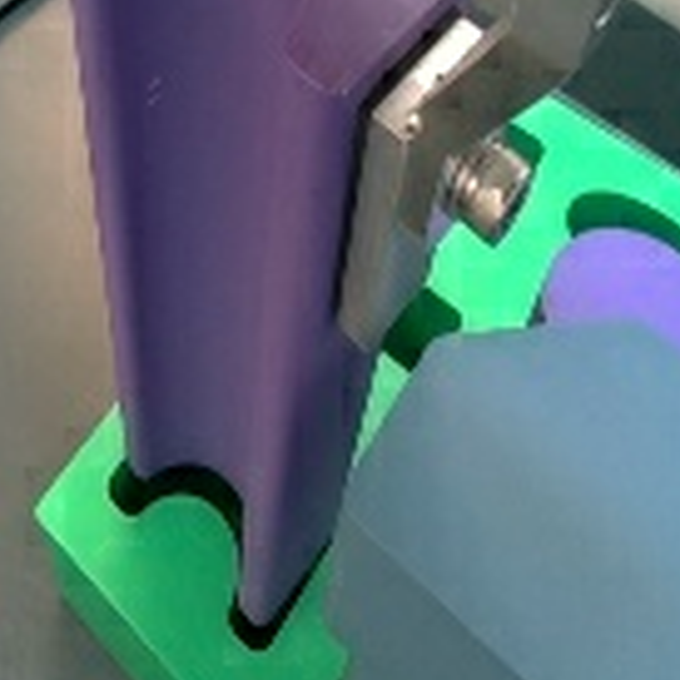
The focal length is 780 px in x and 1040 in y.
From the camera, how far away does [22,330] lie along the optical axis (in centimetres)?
30.8

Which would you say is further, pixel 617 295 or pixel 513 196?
pixel 617 295

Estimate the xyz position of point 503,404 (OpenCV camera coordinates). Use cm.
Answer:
(2.8, 0.8, 14.0)

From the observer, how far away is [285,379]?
0.145m

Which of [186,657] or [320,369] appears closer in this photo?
[320,369]

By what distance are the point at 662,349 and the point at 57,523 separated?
6.47 inches

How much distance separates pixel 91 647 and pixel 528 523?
18.1cm

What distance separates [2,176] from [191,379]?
19.4 centimetres

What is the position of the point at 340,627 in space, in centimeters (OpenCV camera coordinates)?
(0.0, 4.2, 15.4)

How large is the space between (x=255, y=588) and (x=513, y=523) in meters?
0.092

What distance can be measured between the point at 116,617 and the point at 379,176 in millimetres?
152

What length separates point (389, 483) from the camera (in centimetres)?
13.1

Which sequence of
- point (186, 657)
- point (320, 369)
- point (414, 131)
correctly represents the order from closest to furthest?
point (414, 131)
point (320, 369)
point (186, 657)

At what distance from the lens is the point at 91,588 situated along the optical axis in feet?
0.737

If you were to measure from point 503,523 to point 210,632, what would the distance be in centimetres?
11.3

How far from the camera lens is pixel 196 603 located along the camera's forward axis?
0.720 ft

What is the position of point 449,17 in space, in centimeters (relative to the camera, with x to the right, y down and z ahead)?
(1.5, -3.5, 11.3)

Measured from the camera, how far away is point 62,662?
254 millimetres

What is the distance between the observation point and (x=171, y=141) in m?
0.155

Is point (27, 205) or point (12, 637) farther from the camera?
point (27, 205)

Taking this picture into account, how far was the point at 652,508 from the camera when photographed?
135mm

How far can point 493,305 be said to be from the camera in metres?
0.280

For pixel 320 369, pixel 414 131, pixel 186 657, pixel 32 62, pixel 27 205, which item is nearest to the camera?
pixel 414 131
